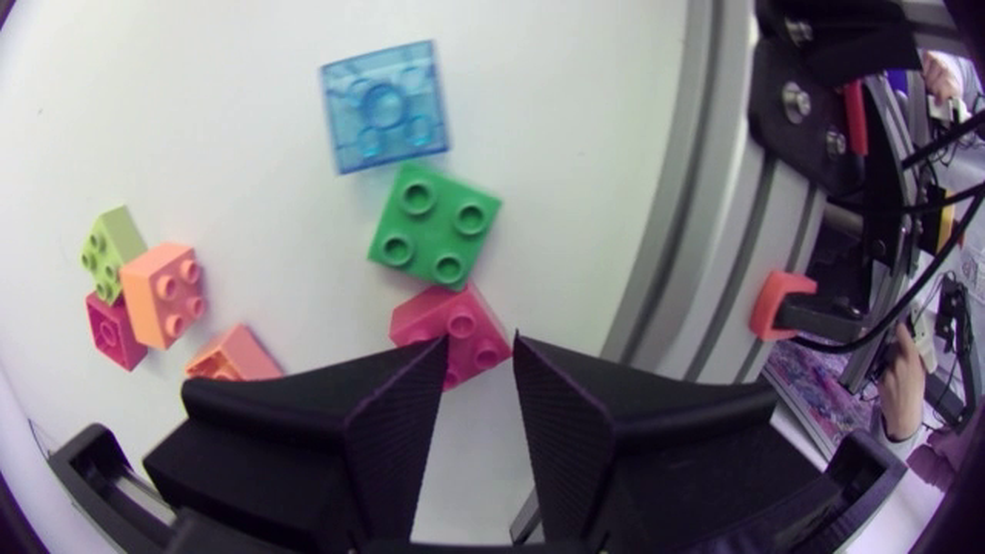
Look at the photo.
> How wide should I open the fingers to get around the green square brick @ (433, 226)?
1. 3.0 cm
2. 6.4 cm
1
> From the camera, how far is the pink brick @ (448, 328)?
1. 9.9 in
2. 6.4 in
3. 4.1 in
3
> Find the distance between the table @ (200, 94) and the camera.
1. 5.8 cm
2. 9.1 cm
2
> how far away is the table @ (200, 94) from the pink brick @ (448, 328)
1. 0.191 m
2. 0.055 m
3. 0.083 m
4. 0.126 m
4
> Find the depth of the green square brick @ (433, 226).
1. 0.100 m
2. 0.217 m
1
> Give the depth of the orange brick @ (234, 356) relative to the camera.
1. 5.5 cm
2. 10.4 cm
2
